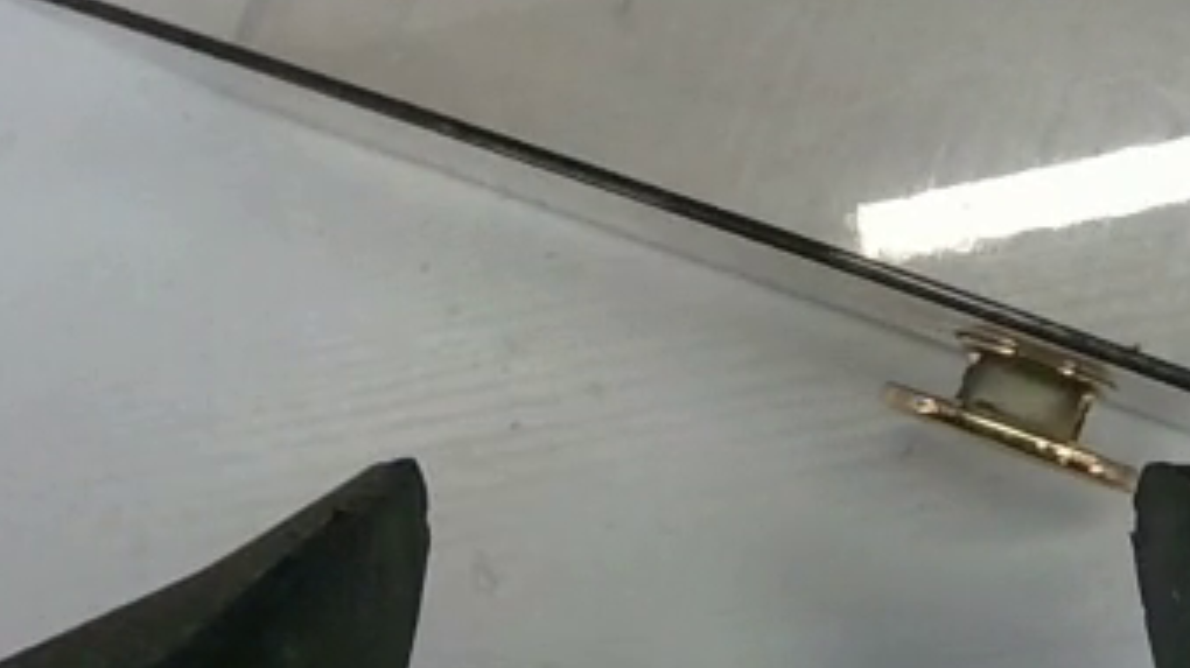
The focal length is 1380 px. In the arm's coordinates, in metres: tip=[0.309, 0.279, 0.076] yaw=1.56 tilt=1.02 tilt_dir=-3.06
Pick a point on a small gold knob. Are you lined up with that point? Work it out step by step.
Small gold knob: pixel (1027, 396)
Where the gripper would land if it went straight down: (855, 518)
Error right in the picture ≈ 0.029 m
Error up in the picture ≈ 0.017 m
Picture right, in the arm's axes = (cos(yaw), sin(yaw)) = (cos(1.56), sin(1.56)) = (0.011, 1.000)
Picture up, in the arm's axes = (-sin(yaw), cos(yaw)) = (-1.000, 0.011)
Move = error right × picture right + error up × picture up = 0.029 × (0.011, 1.000) + 0.017 × (-1.000, 0.011) = (-0.017, 0.029) m
New position = tip + move = (0.309, 0.279) + (-0.017, 0.029) = (0.292, 0.308) m
Distance to move = √((-0.017)² + 0.029²) = 0.034 m
Lined up (within 0.02 m)? 0.034 ≥ 0.02, so no
